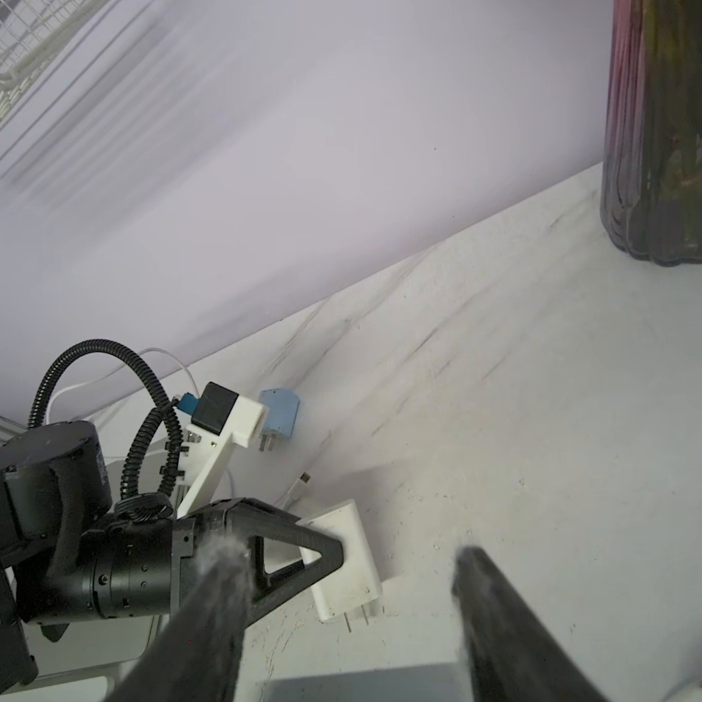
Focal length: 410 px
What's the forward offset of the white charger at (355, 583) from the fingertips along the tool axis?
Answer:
113 millimeters along the approach axis.
